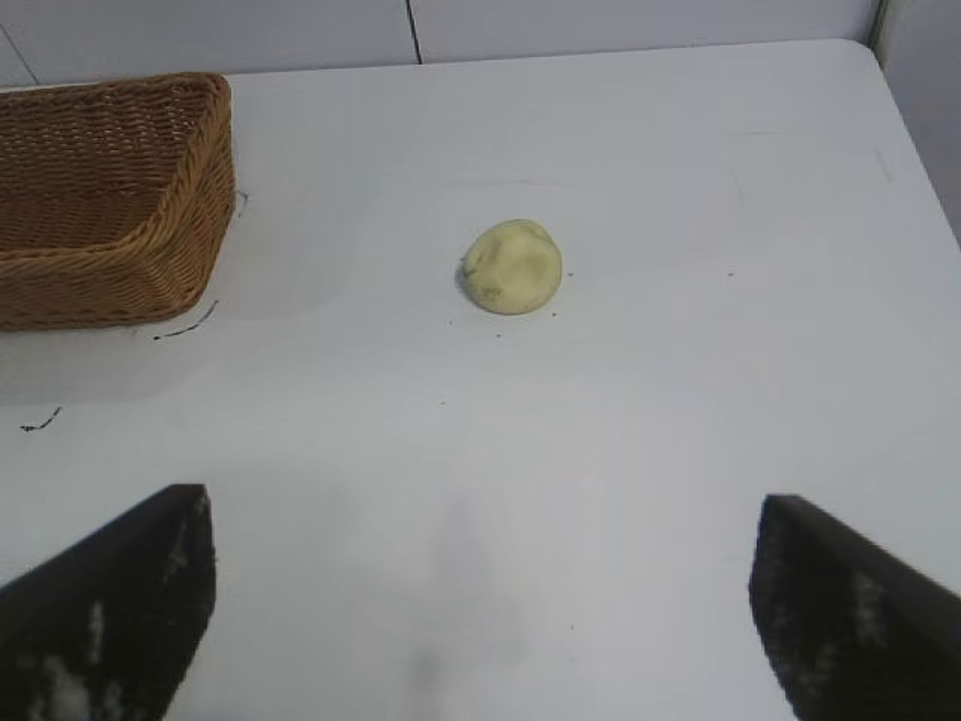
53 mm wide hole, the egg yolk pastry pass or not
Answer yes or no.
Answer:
no
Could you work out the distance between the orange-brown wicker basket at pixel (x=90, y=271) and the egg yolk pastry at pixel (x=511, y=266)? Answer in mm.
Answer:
245 mm
